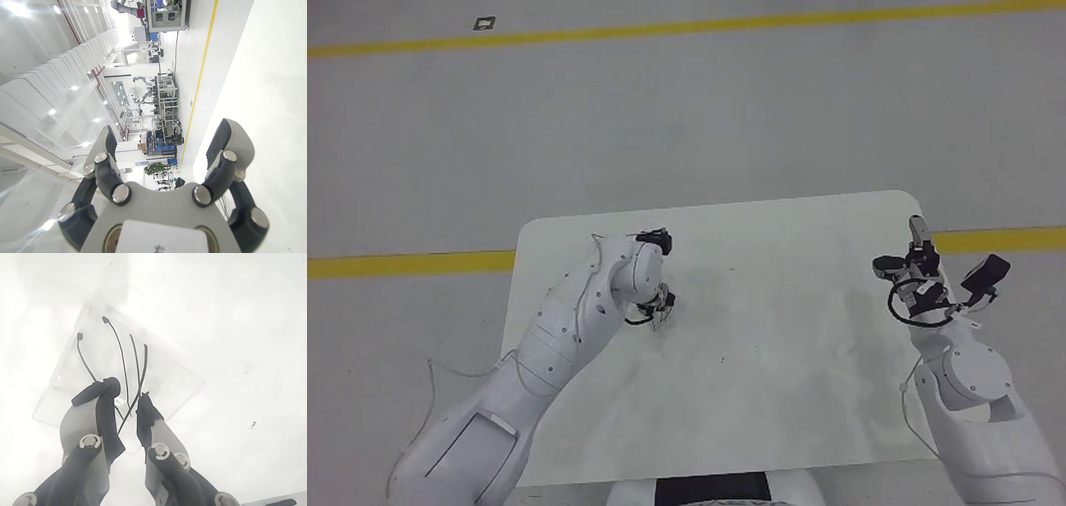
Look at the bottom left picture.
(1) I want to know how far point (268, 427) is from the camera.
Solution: Estimated at 0.24 meters.
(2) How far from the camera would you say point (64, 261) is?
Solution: Maybe 0.13 meters.
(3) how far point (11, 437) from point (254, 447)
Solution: 0.30 meters
